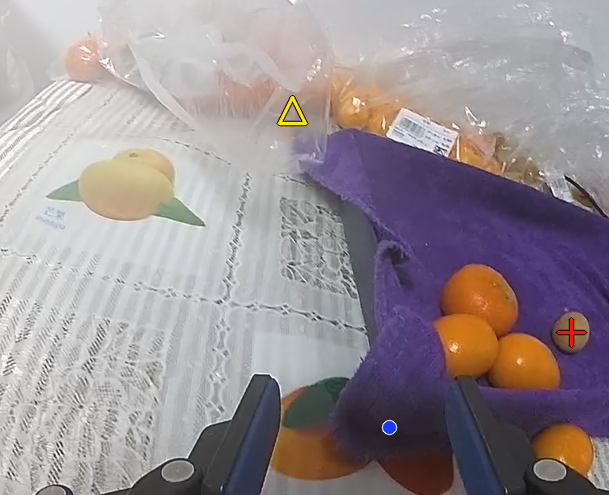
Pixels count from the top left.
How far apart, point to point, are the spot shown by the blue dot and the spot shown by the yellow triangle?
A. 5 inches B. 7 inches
B
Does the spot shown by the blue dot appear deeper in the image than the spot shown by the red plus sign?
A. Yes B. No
B
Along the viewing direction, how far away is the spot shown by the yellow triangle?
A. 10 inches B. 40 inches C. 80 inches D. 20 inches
A
